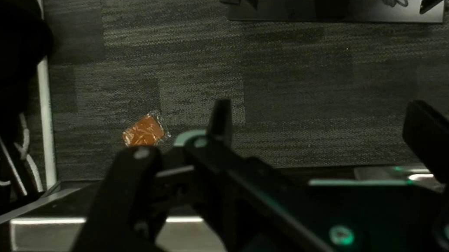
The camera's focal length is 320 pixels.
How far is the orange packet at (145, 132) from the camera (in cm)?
111.6
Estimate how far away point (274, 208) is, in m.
0.077
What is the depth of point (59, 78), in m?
1.114
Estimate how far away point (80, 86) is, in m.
1.095
